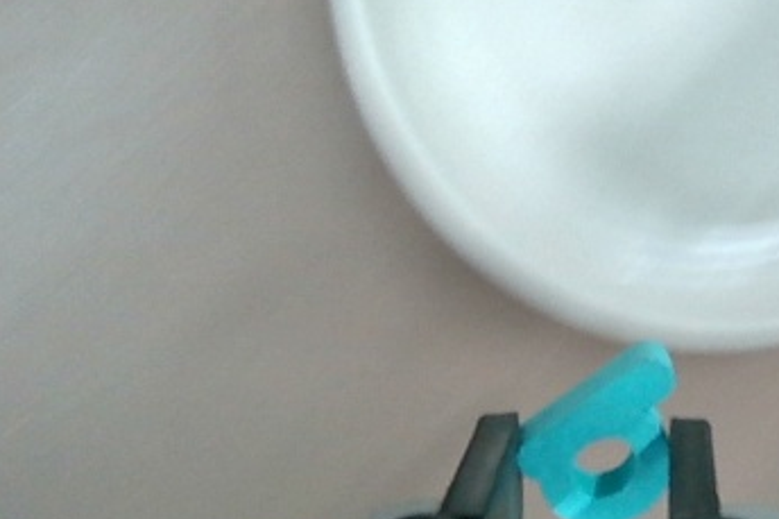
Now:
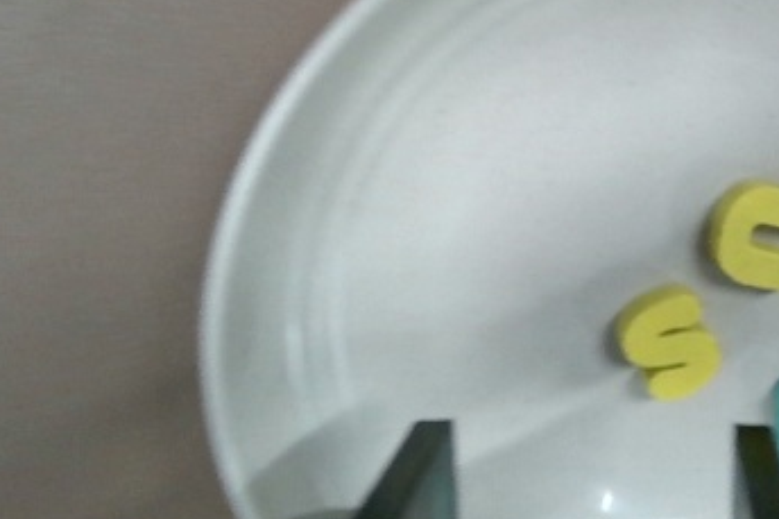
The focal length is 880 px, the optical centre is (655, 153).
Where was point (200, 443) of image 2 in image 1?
[376, 189]
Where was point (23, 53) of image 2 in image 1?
out of view
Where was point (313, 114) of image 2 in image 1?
out of view
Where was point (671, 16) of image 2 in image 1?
out of view
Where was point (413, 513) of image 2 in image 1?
on the gripper
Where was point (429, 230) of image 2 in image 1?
out of view
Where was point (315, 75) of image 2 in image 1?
out of view
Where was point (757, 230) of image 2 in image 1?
out of view
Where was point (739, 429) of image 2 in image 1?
on the gripper
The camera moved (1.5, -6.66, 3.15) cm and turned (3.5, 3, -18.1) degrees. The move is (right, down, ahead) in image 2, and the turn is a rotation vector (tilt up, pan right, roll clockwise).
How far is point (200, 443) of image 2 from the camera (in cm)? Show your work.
In image 1: (376, 189)
Lens distortion: small
With the camera's turn undone = (376, 189) rotated by (-3.5, -3, 18.1) degrees = (319, 146)
Disparity in y = 146 − 443 = -297 px
Pixels from centre = 146 − 153 = -7 px
Depth = (focal length × move down − pixels from centre × move ahead) ÷ disparity = (880 × (-6.66) − (-7) × 3.15) ÷ (-297) = (-5860.8 − (-22.05)) ÷ (-297) = -5838.75 ÷ (-297) = 19.7 cm
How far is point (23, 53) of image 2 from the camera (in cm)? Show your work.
In image 1: out of view, so can't triangulate
Estimated depth ≈ 17.0 cm
